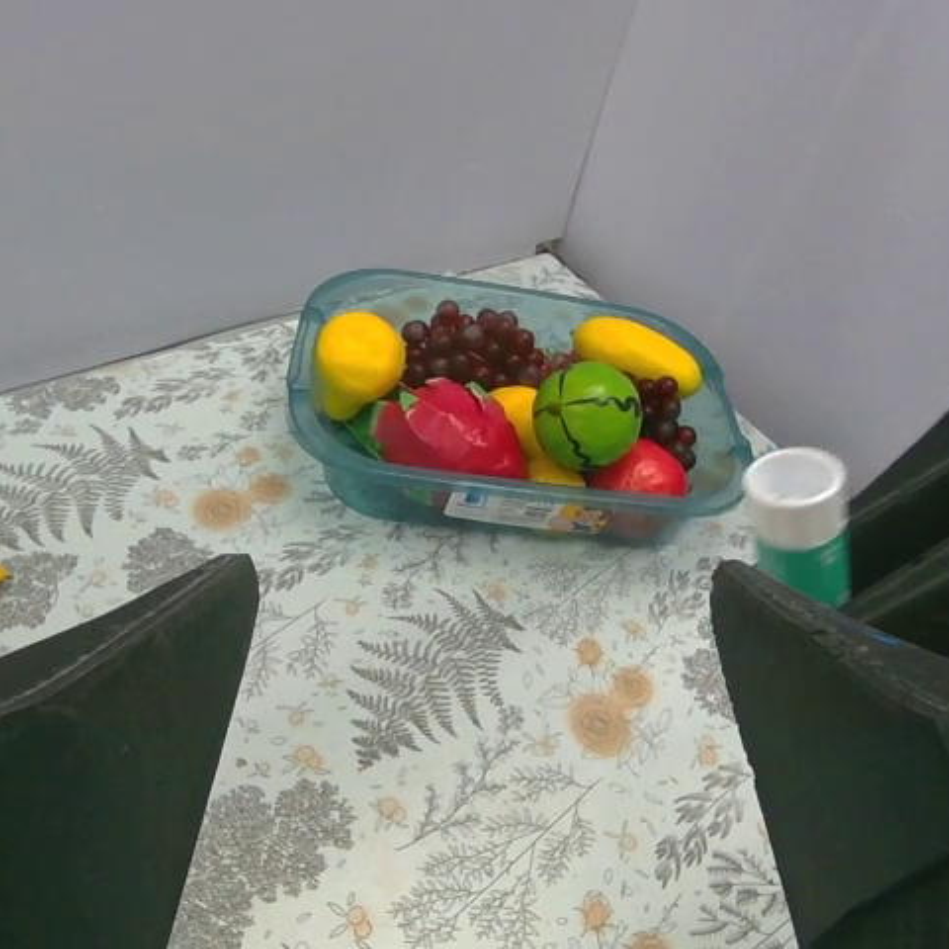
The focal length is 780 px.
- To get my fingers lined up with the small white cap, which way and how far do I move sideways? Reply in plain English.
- The lateral offset of the small white cap from the gripper fingertips is 65 mm to the right.
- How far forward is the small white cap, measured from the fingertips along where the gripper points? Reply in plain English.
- The approach-axis offset between the TCP and the small white cap is 21 mm.
